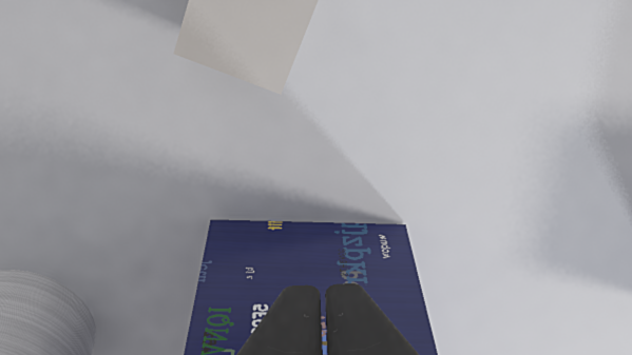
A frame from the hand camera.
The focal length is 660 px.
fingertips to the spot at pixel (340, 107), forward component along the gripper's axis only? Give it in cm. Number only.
11.1
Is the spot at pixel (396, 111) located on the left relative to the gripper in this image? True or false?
false
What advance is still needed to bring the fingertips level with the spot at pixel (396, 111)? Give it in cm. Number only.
11.1
